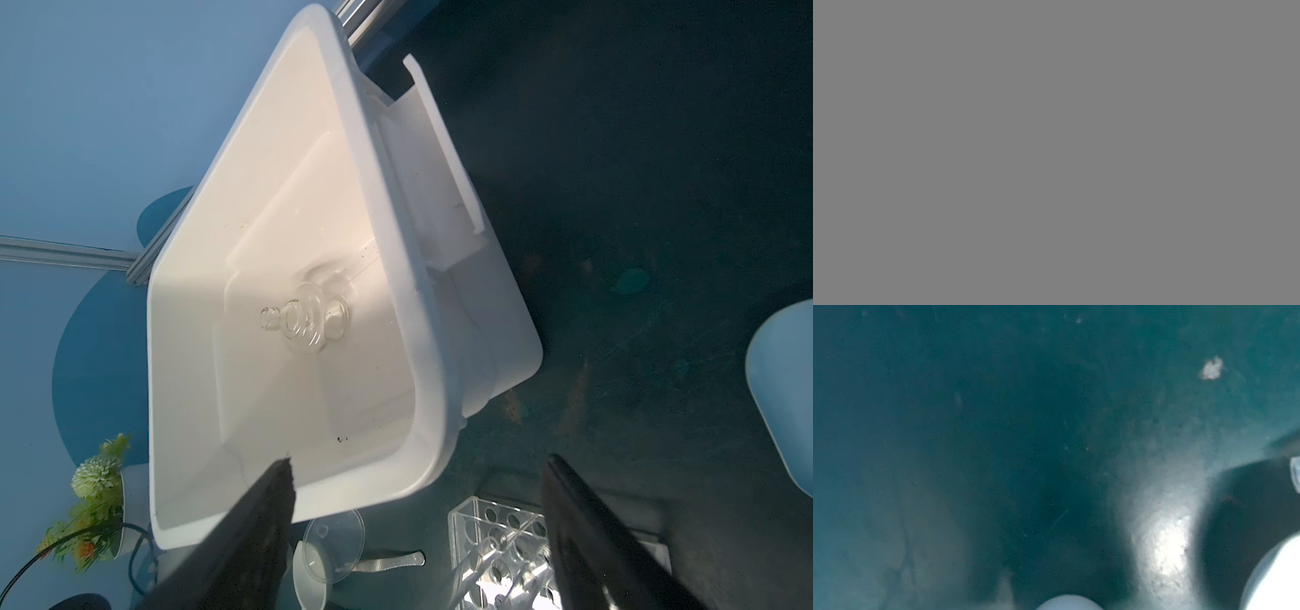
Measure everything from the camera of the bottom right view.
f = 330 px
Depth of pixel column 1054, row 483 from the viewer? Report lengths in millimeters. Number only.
105

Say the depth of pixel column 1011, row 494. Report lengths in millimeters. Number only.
106

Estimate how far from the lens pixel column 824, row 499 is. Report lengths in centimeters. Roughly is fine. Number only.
11

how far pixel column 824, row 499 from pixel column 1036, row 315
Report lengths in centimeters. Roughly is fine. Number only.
9

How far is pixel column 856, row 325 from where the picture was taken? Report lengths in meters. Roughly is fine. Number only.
0.10

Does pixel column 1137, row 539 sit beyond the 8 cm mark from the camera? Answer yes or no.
Yes

